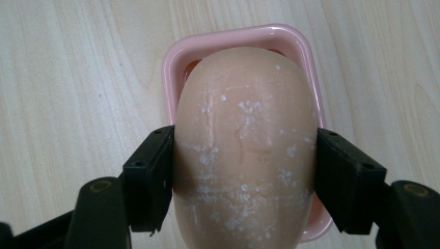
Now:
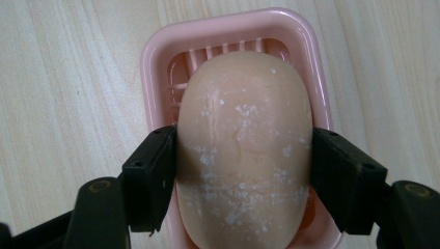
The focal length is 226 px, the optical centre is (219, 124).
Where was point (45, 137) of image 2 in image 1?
[69, 135]
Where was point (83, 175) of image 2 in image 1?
[103, 169]
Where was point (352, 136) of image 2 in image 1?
[343, 135]
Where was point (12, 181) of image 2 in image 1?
[40, 174]
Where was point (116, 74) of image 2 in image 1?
[135, 79]
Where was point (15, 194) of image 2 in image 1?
[42, 186]
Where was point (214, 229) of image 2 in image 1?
moved
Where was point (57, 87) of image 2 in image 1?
[82, 90]
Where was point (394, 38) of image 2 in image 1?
[378, 50]
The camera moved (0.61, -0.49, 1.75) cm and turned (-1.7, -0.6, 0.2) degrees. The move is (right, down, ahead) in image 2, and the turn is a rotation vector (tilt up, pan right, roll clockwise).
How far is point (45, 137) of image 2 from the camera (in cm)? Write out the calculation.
Match in image 1: (69, 135)
Lens distortion: small
With the camera's turn undone = (69, 135) rotated by (1.7, 0.6, -0.2) degrees = (73, 129)
Shift in x = 73 − 45 = 28 px
Pixels from centre = 73 − 219 = -146 px
Depth = (focal length × move right − pixels from centre × move ahead) / shift = (226 × 0.61 − (-146) × 1.75) / 28 = (137.86 − (-255.5)) / 28 = 393.36 / 28 = 14.0 cm
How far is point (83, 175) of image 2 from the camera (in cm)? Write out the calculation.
Match in image 1: (103, 169)
Lens distortion: small
With the camera's turn undone = (103, 169) rotated by (1.7, 0.6, -0.2) degrees = (107, 162)
Shift in x = 107 − 83 = 24 px
Pixels from centre = 107 − 219 = -112 px
Depth = (focal length × move right − pixels from centre × move ahead) / shift = (226 × 0.61 − (-112) × 1.75) / 24 = (137.86 − (-196)) / 24 = 333.86 / 24 = 13.9 cm
